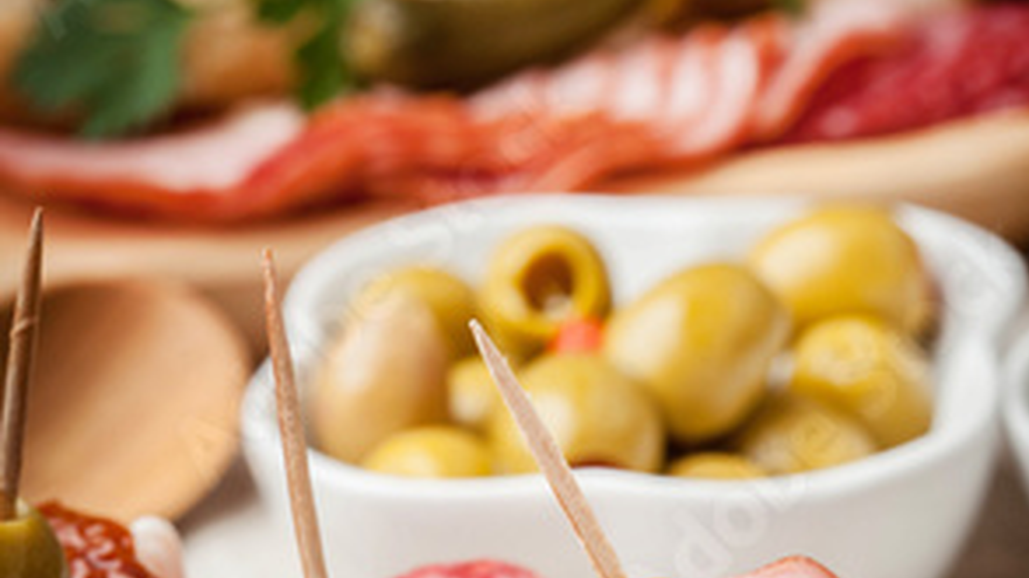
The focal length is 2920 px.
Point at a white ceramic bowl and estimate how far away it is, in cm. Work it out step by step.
Position in the image: (663, 513)
Opposite edges: (243, 415), (992, 436)
Span in the image = sqrt((992 - 243)^2 + (436 - 415)^2) = 749 px
Physical span: about 10.8 cm
Distance from the camera = focal length * physical span / span in the image = 2920 * 10.8 / 749 = 42.1 cm
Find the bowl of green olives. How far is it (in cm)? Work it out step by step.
Position in the image: (656, 387)
Opposite edges: (250, 394), (992, 387)
Span in the image = sqrt((992 - 250)^2 + (394 - 387)^2) = 742 px
Physical span: about 11.3 cm
Distance from the camera = focal length * physical span / span in the image = 2920 * 11.3 / 742 = 44.5 cm
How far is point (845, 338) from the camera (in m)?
0.450
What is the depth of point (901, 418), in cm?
44.7
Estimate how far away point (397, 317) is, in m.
0.453
